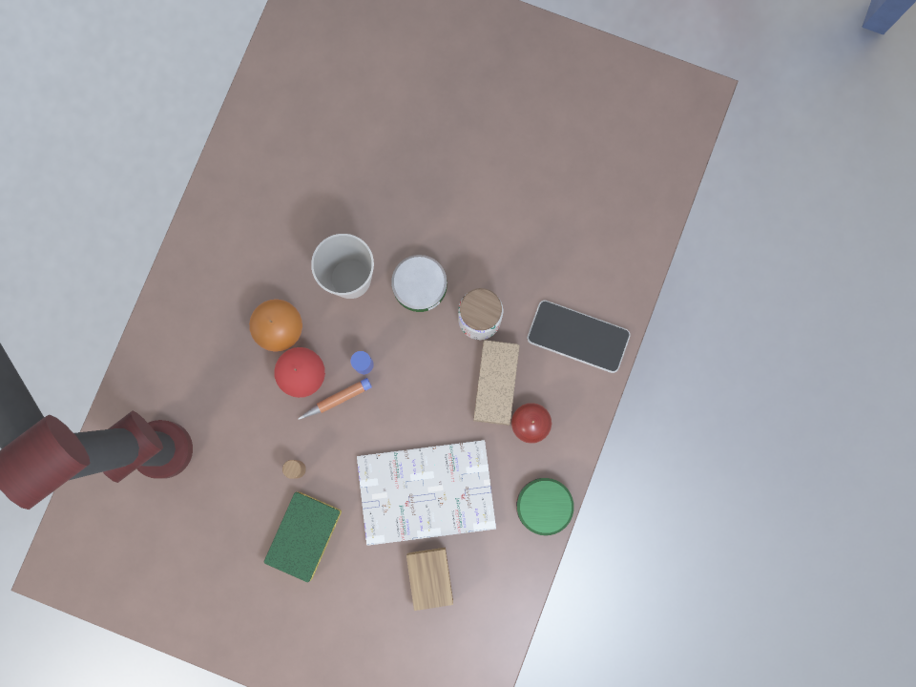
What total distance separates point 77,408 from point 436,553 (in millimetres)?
1158

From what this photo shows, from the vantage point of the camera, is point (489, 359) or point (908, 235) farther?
point (908, 235)

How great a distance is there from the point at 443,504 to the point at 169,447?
0.413m

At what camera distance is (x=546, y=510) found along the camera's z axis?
150.7 centimetres

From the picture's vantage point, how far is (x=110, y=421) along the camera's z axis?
61.37 inches

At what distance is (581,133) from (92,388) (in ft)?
4.265

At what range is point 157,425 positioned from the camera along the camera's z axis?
1523 millimetres

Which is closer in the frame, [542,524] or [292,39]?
[542,524]

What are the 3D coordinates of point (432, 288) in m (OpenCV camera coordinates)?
(-0.039, -0.084, 1.549)

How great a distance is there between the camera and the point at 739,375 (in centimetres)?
229.1

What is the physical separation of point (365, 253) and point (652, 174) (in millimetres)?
475

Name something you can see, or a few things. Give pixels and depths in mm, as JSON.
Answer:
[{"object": "cylinder", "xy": [362, 363], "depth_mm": 1516}, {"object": "jar", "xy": [480, 314], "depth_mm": 1475}]

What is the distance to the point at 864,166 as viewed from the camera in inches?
92.63

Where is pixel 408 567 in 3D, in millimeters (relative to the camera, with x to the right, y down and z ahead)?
(-72, 328, 1484)

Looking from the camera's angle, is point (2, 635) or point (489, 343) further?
point (2, 635)

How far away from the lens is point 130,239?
7.652 feet

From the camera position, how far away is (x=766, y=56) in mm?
2387

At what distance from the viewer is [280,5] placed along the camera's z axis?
1644 mm
